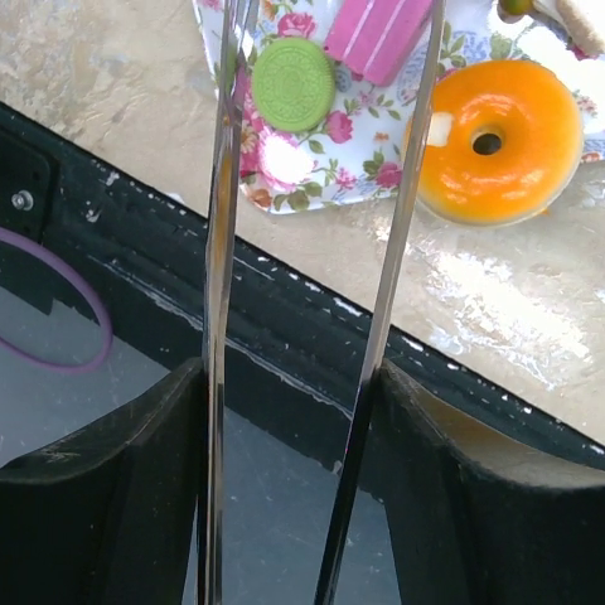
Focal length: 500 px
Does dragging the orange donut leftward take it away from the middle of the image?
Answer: no
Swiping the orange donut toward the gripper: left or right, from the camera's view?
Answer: left
